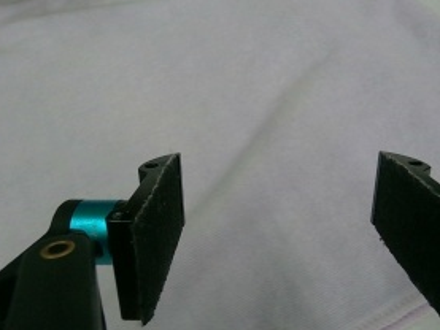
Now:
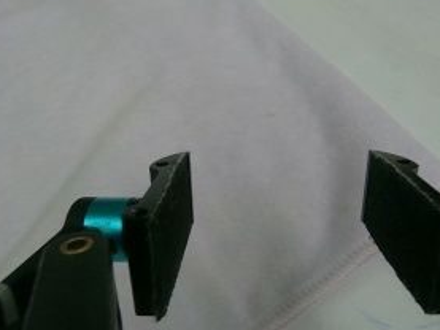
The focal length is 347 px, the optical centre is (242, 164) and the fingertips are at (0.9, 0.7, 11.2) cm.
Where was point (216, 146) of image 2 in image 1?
[398, 114]
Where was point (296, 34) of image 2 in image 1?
out of view
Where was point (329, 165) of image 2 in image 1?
out of view
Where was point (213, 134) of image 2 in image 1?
[394, 102]
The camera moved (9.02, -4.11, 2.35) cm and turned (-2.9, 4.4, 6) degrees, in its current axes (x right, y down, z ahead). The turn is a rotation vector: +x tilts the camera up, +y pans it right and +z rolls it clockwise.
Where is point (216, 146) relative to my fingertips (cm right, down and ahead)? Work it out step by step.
Same point in image 1: (398, 114)
Lens distortion: small
Corrected for the turn = (398, 114) rotated by (2.9, -4.4, -6) degrees = (362, 83)
Disparity in x = 362 - 216 = 146 px
Pixels from centre = 362 - 242 = 120 px
Depth = (focal length × move right - pixels from centre × move ahead) / disparity = (347 × 9.02 - 120 × 2.35) / 146 = (3129.94 - 282) / 146 = 2847.94 / 146 = 19.5 cm
Right of the camera = (x - centre x) × depth / focal length = (216 - 242) × 19.5 / 347 = -1.5 cm
Down from the camera = (y - centre y) × depth / focal length = (146 - 164) × 19.5 / 347 = -1.0 cm
From the fingertips = (right, down, depth) - fingertips = (-1.5, -1.0, 19.5) - (0.9, 0.7, 11.2) = (-2.4, -1.7, 8.3) cm
Is that point where the fingertips would close? no
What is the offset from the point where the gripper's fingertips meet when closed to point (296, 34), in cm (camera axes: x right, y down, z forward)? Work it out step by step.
Same point in image 1: out of view, so can't triangulate
Depth ≈ 23.9 cm
Right of the camera = (x - centre x) × depth / focal length = (296 - 242) × 23.9 / 347 = 3.7 cm
Down from the camera = (y - centre y) × depth / focal length = (34 - 164) × 23.9 / 347 = -9.0 cm
From the fingertips = (right, down, depth) - fingertips = (3.7, -9.0, 23.9) - (0.9, 0.7, 11.2) = (2.8, -9.7, 12.7) cm
Is that point where the fingertips would close? no
